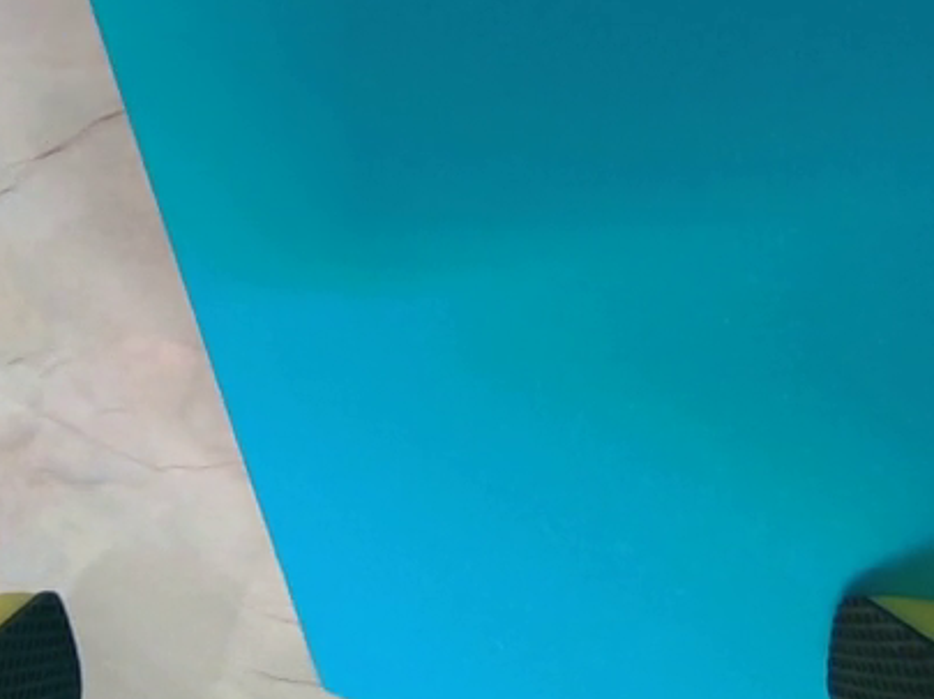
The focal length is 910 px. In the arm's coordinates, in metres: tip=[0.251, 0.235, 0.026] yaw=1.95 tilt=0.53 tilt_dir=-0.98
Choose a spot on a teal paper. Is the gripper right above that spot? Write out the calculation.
Teal paper: at (667, 130)
Where the gripper would land: (533, 520)
Error right in the image ~ 0.011 m
Error up in the image ~ 0.050 m
Image right, in the arm's axes = (cos(yaw), sin(yaw)) = (cos(1.95), sin(1.95)) = (-0.370, 0.929)
Image up, in the arm's axes = (-sin(yaw), cos(yaw)) = (-0.929, -0.370)
Move = error right * image right + error up * image up = 0.011 * (-0.370, 0.929) + 0.050 * (-0.929, -0.370) = (-0.051, -0.008) m
Goal = tip + move = (0.251, 0.235) + (-0.051, -0.008) = (0.200, 0.227) m
Distance to move = sqrt((-0.051)**2 + (-0.008)**2) = 0.052 m
Lined up (within 0.02 m)? 0.052 >= 0.02, so no
